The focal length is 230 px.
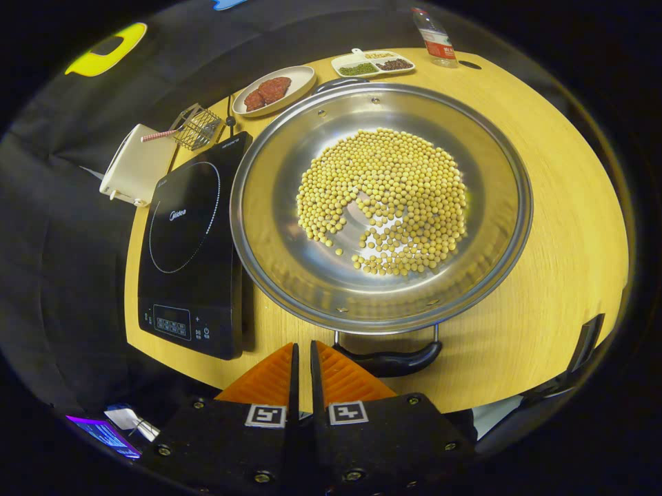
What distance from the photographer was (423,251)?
18.1 cm

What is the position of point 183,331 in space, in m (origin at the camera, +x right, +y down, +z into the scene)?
(-0.185, 0.123, 0.218)

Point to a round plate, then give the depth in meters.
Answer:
(275, 89), 0.336 meters

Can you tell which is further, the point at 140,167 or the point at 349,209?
the point at 140,167

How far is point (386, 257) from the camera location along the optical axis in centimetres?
19.1

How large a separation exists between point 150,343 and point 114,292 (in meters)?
0.675

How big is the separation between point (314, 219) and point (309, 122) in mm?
136

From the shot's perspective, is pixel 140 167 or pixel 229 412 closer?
pixel 229 412

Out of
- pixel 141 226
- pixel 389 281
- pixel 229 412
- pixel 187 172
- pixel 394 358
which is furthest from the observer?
pixel 141 226

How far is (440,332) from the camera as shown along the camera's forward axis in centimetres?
17.3

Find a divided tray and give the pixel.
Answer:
[373, 63]

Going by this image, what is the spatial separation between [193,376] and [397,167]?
1.456 ft

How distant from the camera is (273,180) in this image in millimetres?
224

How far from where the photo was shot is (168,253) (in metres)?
0.261

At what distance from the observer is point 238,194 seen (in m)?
0.204

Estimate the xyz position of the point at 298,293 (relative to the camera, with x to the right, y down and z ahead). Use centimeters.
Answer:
(-2.5, 4.1, 16.9)

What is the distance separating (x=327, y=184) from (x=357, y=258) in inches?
3.67

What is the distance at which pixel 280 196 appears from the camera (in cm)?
22.5

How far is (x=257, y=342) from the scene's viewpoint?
23.3cm
